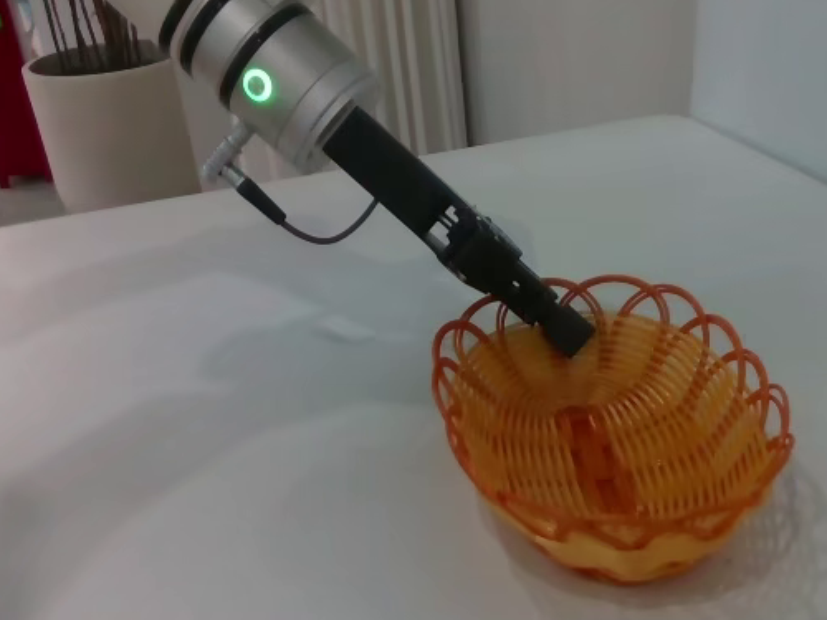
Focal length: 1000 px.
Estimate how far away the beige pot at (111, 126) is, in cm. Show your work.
Real size ≈ 26.9 cm
Edge pixels: (44, 142), (181, 110)
Size in pixels = √((181 − 44)² + (142 − 110)²) = 141 px
Distance from the camera = focal length × real size / size in pixels = 1000 × 26.9 / 141 = 190.8 cm
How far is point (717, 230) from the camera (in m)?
0.61
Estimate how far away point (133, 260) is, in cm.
62.8
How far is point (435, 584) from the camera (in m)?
0.35
